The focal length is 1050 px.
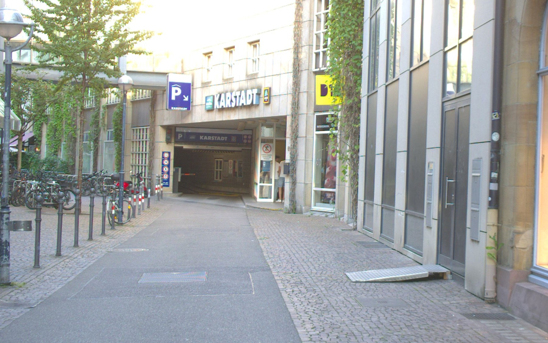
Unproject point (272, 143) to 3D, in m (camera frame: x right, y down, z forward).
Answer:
(-0.06, -1.09, 41.07)

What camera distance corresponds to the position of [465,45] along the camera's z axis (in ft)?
45.0

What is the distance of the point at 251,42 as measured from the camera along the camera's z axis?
39.4 meters

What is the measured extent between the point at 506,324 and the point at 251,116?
95.3ft

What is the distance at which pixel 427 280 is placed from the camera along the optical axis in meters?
14.1

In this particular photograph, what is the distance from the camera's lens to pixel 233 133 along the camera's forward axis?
48.7m

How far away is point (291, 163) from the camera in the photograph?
41245 mm

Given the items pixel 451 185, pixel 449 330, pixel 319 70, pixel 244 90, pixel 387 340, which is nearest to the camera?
pixel 387 340

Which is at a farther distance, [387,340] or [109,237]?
[109,237]

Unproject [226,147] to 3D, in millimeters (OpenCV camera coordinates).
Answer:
(-2188, -1133, 48984)

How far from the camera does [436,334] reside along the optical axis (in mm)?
9733

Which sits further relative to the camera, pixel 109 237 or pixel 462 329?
pixel 109 237

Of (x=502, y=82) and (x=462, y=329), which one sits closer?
(x=462, y=329)

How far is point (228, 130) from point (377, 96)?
25.4m

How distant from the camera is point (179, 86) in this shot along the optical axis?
4382 cm

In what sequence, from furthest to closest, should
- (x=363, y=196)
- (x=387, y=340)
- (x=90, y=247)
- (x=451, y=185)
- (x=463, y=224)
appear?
(x=363, y=196)
(x=90, y=247)
(x=451, y=185)
(x=463, y=224)
(x=387, y=340)

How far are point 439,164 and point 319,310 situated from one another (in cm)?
465

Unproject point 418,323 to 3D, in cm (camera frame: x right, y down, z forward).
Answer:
(141, 148, 1034)

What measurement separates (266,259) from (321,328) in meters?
7.31

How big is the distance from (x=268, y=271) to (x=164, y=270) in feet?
5.05

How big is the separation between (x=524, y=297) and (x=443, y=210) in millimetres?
4066

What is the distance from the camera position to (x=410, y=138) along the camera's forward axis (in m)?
18.3

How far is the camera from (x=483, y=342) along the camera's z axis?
30.4 feet
